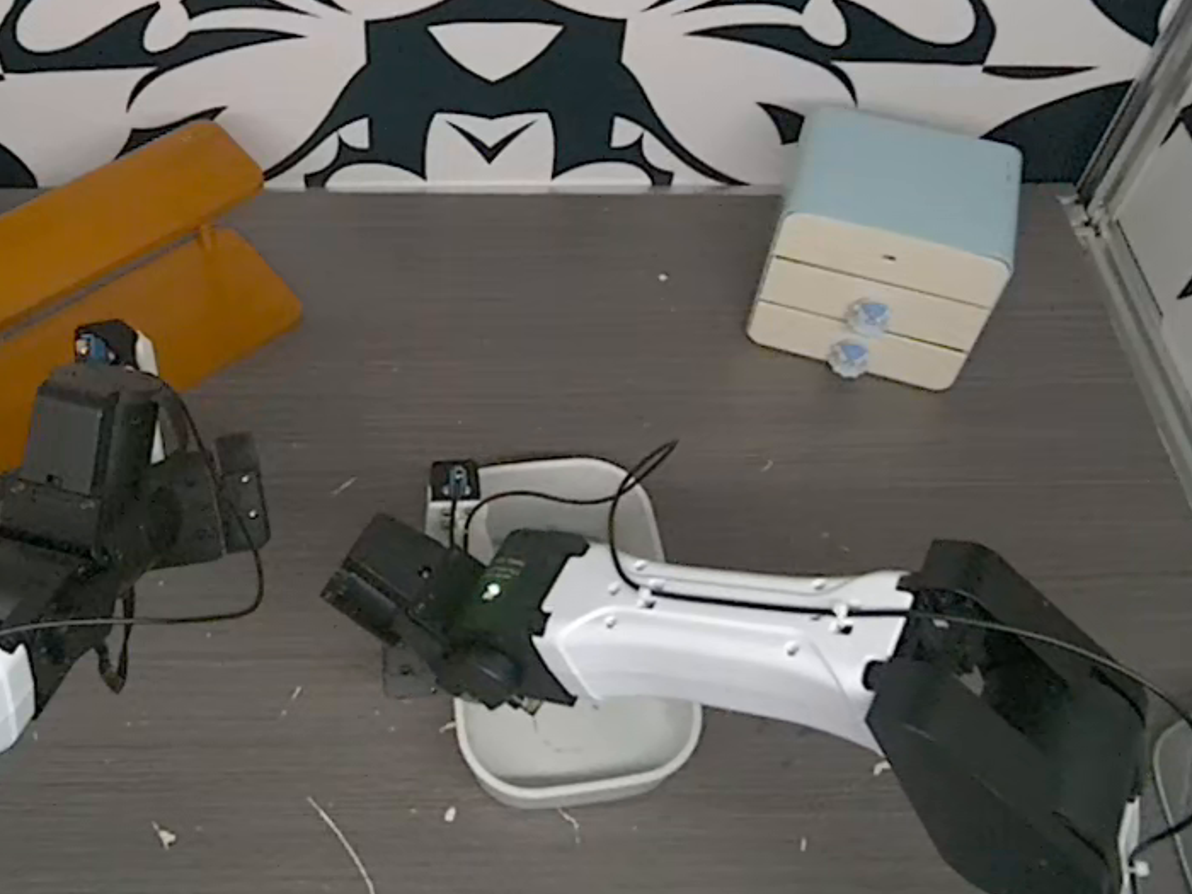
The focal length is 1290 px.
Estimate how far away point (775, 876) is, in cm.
84.5
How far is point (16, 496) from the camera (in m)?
0.62
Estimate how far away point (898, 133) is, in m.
1.06
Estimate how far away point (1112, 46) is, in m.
1.14
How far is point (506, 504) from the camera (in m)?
0.82
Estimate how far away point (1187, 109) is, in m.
1.14
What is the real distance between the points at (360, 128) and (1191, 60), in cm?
73.0
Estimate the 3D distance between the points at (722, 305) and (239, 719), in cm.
53.2
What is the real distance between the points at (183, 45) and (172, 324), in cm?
24.7
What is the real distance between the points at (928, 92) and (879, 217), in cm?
24.8
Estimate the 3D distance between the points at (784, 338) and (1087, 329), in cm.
29.1
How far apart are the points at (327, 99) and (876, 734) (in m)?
0.83
